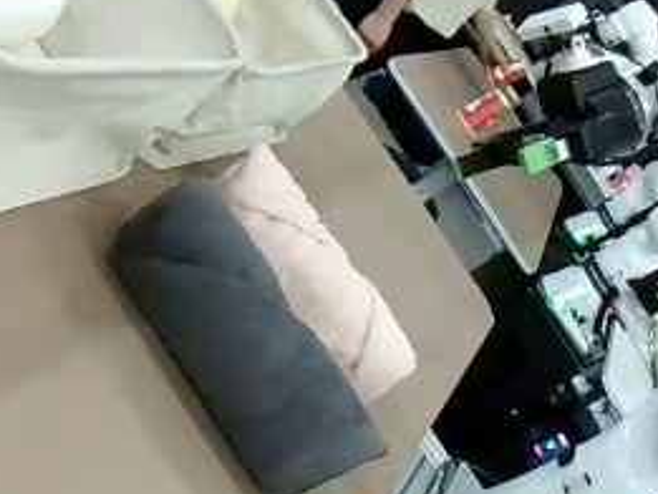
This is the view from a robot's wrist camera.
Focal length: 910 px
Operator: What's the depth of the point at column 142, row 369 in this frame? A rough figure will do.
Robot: Around 22 inches.
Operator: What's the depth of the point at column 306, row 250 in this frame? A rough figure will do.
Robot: Around 27 inches.
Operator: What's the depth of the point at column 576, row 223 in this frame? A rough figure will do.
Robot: Around 105 inches.
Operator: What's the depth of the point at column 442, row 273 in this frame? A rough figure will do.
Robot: Around 44 inches.
